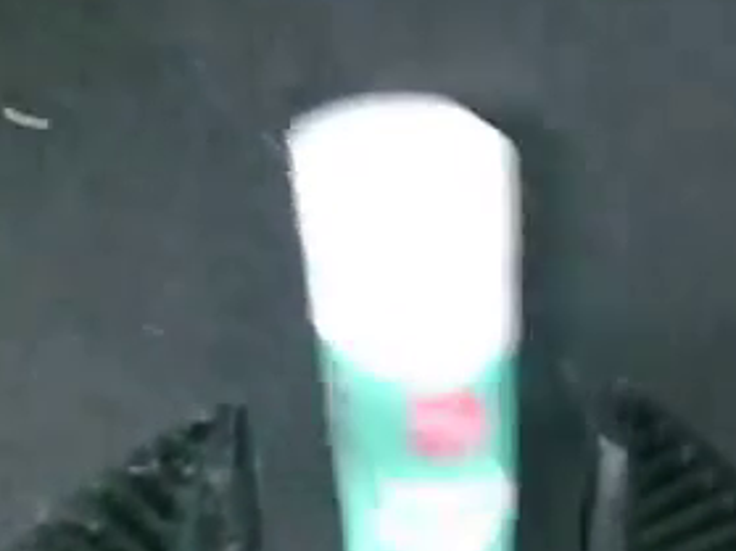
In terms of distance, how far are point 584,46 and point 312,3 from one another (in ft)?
0.10

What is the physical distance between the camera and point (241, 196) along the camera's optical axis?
14.1 centimetres

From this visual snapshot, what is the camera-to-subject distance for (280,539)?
0.542 ft

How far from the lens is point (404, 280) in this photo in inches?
4.97

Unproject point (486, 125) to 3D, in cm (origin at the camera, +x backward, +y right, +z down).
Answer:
(-13.2, 1.3, -1.7)

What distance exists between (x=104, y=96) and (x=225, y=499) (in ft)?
0.16

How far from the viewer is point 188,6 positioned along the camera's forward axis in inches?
5.14

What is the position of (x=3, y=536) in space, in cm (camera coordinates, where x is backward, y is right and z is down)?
(-16.6, -5.1, 3.6)

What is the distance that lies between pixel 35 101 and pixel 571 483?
0.08 meters

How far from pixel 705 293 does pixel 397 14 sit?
0.164 ft

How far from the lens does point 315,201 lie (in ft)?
0.42

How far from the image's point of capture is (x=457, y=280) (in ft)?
0.42

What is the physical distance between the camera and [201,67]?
0.13 metres

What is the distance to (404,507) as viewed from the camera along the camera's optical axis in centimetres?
14.1

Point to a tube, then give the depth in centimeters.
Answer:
(407, 457), 13.8 centimeters
